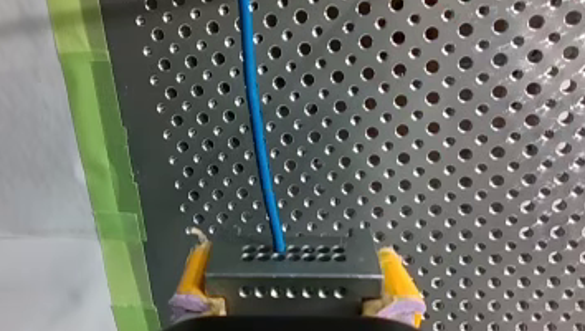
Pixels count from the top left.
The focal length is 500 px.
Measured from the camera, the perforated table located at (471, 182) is 34.3 cm away.
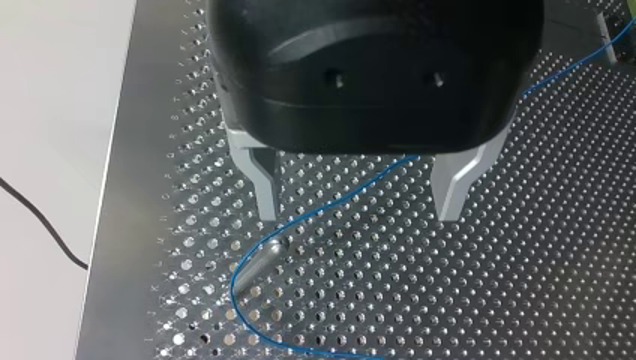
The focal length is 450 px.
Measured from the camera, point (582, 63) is 69.8 cm away.
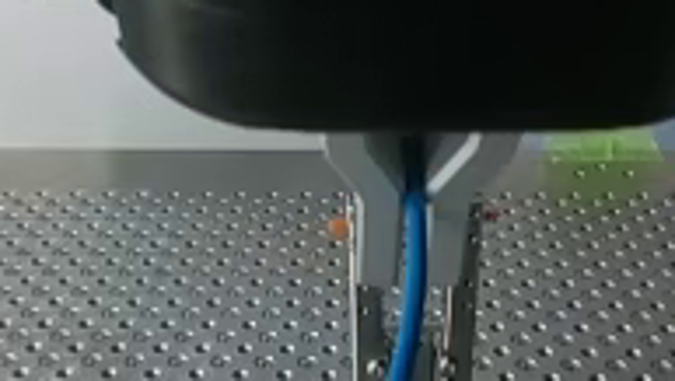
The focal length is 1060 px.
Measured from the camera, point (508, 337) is 50.3 cm away.
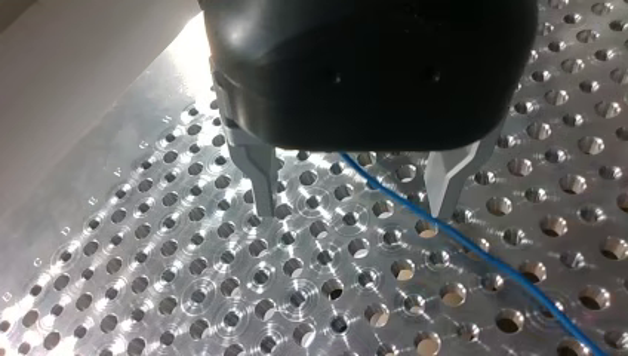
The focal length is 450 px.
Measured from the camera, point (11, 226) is 24.9 cm away.
